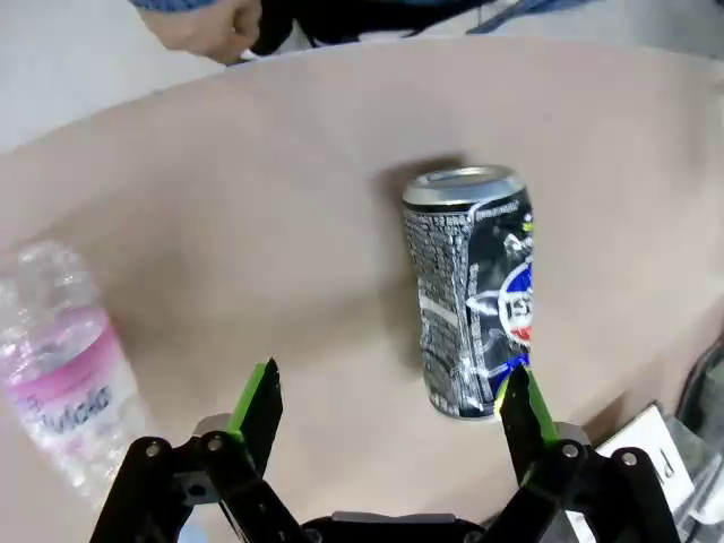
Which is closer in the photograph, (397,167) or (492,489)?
(397,167)

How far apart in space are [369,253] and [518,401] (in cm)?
9.6

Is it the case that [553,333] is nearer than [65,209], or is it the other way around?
[65,209]

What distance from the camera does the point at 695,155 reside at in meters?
0.258

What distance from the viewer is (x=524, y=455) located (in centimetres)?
11.1

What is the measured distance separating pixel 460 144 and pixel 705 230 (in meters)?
0.301

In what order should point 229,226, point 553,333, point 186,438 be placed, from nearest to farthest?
point 229,226, point 186,438, point 553,333

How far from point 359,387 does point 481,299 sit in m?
0.085

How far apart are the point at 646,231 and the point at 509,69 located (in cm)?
17.2

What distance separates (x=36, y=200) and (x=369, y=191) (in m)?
0.149

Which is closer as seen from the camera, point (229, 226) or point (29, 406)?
point (29, 406)

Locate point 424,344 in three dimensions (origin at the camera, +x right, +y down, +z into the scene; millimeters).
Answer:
(30, 32, 193)

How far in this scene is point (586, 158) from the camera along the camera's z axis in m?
0.216

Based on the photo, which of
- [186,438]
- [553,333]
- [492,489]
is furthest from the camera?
[492,489]

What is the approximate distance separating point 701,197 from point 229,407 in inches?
16.17

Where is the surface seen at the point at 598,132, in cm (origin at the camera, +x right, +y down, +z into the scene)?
(14.6, -8.9, 21.4)

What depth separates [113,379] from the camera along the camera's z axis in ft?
0.426

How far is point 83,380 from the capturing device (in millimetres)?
115

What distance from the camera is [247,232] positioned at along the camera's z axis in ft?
0.552

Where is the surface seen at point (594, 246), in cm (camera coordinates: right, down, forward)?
(15.2, -2.0, 23.9)

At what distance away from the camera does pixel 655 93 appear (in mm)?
223

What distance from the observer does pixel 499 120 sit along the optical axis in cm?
19.0

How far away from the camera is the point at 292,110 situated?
0.523 ft
